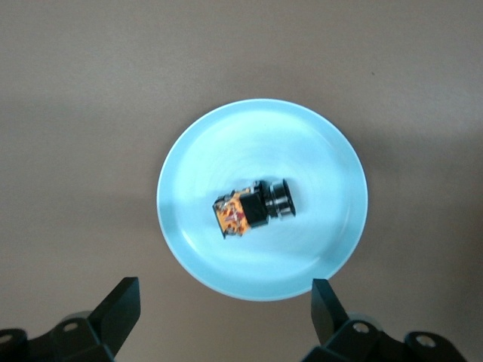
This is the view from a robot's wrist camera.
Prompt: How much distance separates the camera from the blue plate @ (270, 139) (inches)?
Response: 10.1

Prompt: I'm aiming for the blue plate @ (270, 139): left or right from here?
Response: right

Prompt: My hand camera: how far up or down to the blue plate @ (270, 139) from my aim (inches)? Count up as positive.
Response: 3.6

